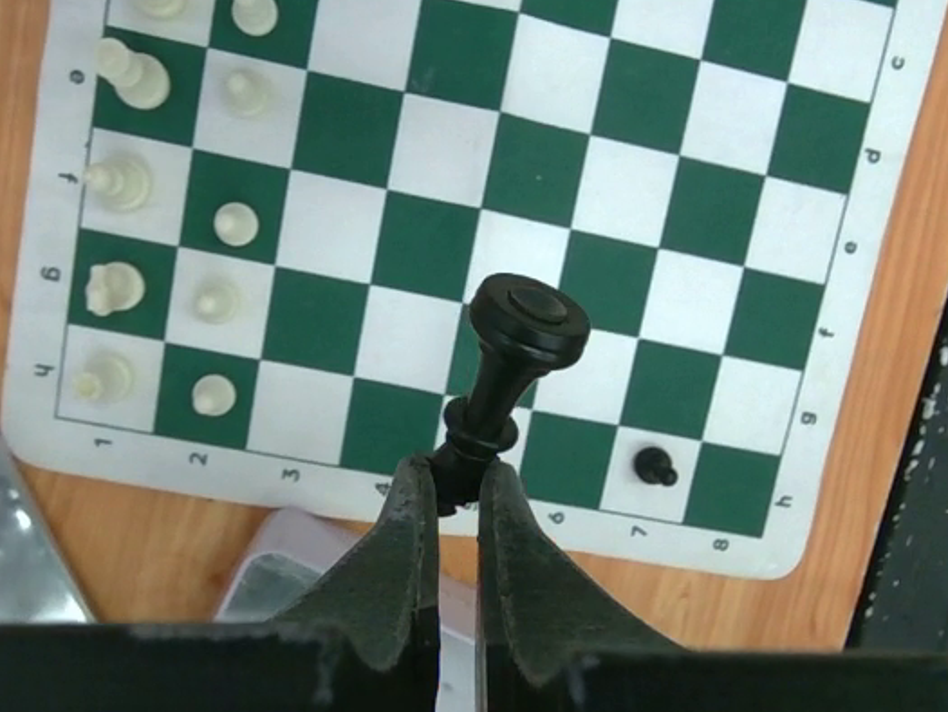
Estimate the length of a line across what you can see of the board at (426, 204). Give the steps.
Physical size ≈ 33.5 cm
Edges: (34, 153), (875, 263)
Size in the image = √((875 - 34)² + (263 - 153)²) = 848 px
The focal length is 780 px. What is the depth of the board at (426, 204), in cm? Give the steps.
Depth = focal length × physical size / size in the image = 780 × 33.5 / 848 = 30.8 cm
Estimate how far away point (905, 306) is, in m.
0.33
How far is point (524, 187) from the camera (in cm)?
30.6
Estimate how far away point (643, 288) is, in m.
0.32
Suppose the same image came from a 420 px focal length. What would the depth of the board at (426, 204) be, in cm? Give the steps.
Depth = focal length × physical size / size in the image = 420 × 33.5 / 848 = 16.6 cm
